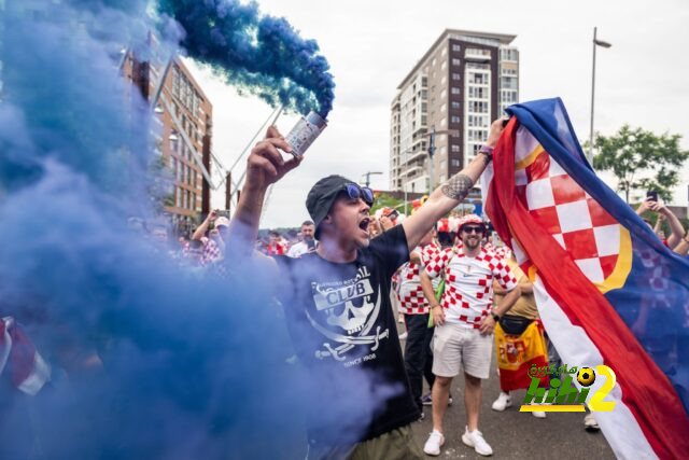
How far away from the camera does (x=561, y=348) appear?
2537 millimetres

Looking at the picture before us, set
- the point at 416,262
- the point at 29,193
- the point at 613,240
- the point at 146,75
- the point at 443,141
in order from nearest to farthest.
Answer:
the point at 29,193
the point at 146,75
the point at 613,240
the point at 416,262
the point at 443,141

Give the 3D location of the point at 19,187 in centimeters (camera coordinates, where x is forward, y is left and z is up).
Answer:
(164, 117, 15)

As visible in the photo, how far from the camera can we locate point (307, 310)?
204cm

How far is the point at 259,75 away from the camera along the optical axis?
2.33 m

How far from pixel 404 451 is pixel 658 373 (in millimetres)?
1372

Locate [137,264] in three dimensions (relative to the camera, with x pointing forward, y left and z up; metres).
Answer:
(1.79, 0.81, -0.14)

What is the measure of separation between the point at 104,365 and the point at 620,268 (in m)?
2.58

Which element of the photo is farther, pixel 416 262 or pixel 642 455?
pixel 416 262

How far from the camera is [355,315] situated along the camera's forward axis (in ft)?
6.80

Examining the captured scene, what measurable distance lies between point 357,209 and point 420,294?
3.15 meters

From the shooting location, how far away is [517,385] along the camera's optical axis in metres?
5.04

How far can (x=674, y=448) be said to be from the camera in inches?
86.4

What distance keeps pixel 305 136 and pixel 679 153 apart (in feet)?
112

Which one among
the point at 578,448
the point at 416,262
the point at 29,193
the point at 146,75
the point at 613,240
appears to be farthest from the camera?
the point at 416,262

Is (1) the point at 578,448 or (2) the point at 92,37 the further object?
(1) the point at 578,448

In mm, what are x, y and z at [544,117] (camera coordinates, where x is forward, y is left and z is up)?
(2643, -1160, 650)

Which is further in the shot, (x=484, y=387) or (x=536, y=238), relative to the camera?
(x=484, y=387)

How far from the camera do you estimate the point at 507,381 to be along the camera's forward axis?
5078 millimetres

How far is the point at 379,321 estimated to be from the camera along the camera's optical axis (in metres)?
2.12

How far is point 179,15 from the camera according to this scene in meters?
2.02

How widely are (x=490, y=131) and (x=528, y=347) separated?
3.16 metres

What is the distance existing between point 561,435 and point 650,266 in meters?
2.69
